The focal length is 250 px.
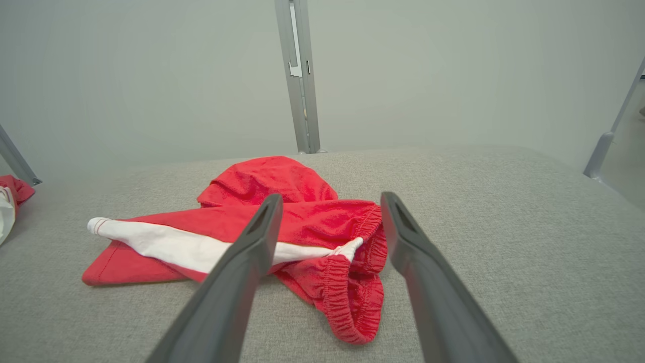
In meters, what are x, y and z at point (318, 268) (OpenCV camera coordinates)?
(-0.002, 0.066, 0.188)

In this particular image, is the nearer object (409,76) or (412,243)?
(412,243)

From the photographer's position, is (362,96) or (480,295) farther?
(362,96)

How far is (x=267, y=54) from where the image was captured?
0.662 meters

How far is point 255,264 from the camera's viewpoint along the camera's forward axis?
8.1 centimetres

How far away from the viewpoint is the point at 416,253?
0.252 feet

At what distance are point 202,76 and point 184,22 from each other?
0.133m

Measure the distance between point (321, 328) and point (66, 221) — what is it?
0.399 metres

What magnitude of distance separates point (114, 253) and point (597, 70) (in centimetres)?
116.6

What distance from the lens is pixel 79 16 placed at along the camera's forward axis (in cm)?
60.8

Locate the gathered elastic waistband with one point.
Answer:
[347, 303]

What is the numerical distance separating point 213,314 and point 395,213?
0.067 m

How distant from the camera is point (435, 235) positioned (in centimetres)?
26.1

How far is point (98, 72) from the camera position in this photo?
2.219 ft

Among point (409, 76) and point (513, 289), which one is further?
point (409, 76)

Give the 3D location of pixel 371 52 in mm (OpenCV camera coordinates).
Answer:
(132, -347, 663)

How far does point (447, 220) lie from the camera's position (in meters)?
0.279

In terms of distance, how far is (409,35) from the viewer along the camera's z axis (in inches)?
25.26
